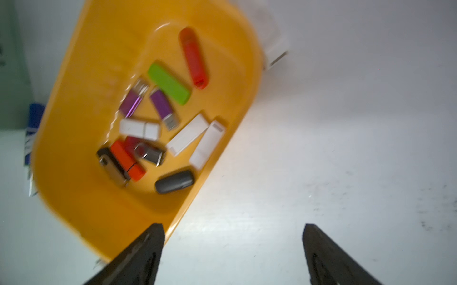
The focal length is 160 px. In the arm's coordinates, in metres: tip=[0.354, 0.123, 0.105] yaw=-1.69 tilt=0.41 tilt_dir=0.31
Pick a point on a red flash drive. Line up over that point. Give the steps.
Red flash drive: pixel (188, 38)
Going straight down, the gripper lands at: (243, 179)
Gap right in the image ~ -0.060 m
Gap up in the image ~ 0.147 m
Image right, in the arm's axes = (cos(yaw), sin(yaw)) = (cos(-1.69), sin(-1.69)) = (-0.119, -0.993)
Image up, in the arm's axes = (-sin(yaw), cos(yaw)) = (0.993, -0.119)
Move = gap right * image right + gap up * image up = -0.060 * (-0.119, -0.993) + 0.147 * (0.993, -0.119) = (0.153, 0.042) m
Target = tip + move = (0.354, 0.123) + (0.153, 0.042) = (0.507, 0.165) m
Length of the move = sqrt(0.153**2 + 0.042**2) = 0.159 m
Lined up before the move (within 0.02 m)? 0.159 >= 0.02, so no
